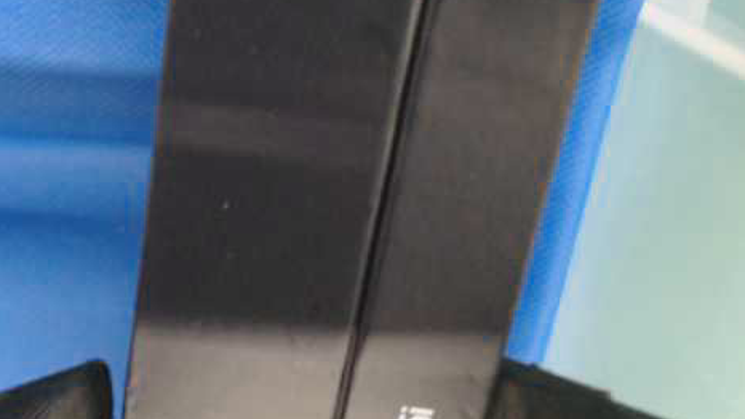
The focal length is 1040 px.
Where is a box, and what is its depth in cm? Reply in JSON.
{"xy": [504, 31], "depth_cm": 12.7}
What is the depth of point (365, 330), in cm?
14.3
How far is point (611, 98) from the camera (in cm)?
21.5
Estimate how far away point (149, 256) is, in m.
0.141
